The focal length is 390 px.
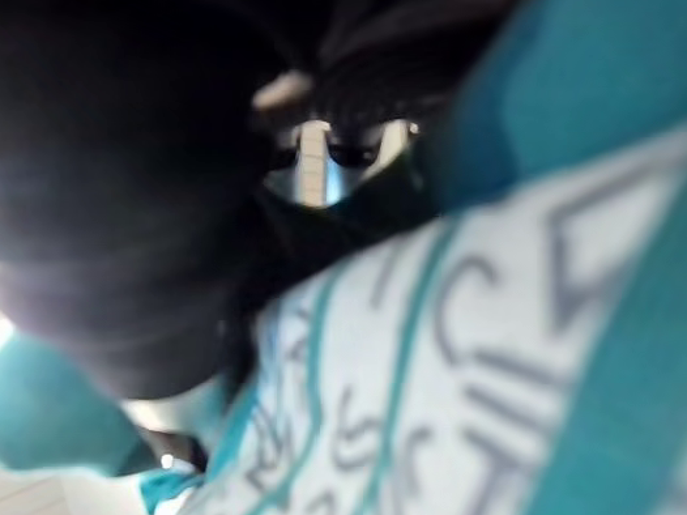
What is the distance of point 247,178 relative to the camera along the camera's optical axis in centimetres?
5.8

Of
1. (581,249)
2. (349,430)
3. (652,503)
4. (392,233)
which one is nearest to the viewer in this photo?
(652,503)

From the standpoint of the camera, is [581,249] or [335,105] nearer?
[581,249]

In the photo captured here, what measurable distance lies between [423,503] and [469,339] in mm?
25

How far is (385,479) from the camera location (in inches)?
2.43

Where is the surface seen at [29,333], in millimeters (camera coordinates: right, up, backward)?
(-57, -14, -71)

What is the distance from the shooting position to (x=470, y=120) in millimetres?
60

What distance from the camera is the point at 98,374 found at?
79 mm

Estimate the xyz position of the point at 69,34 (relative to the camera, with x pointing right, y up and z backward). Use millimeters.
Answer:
(-24, 20, -38)

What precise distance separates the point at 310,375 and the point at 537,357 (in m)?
0.05

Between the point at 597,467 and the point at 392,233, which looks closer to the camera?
the point at 597,467

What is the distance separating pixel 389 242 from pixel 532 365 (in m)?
0.04

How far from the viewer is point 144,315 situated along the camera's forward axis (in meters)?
0.07

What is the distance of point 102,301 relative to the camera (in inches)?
2.50

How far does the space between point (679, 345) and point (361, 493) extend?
0.166 ft

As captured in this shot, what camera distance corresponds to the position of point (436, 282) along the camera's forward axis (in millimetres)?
63

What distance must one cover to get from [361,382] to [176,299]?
0.123ft

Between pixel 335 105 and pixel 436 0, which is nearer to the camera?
pixel 436 0

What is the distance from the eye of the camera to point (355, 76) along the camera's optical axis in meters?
0.07

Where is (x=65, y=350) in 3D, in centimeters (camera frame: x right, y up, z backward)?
(-5.2, -1.7, -7.3)

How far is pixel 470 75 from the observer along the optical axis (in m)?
0.06

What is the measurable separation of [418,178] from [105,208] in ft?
0.17

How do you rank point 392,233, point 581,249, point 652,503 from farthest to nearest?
point 392,233 → point 581,249 → point 652,503
